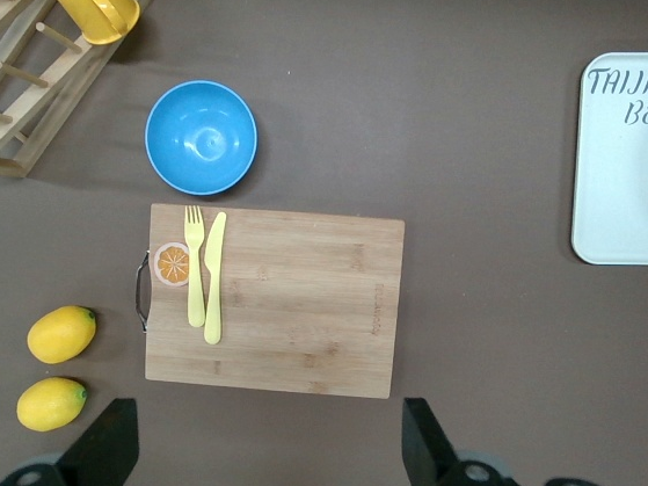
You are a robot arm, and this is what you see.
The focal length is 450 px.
To reach the wooden cutting board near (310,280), the hand has to go right.
Measured against the claw, the yellow knife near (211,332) lies left.
From where the picture was taken, the wooden cutting board is about 582 millimetres away.
In the gripper's forward direction, the gap from the tips to the yellow knife measures 416 millimetres.
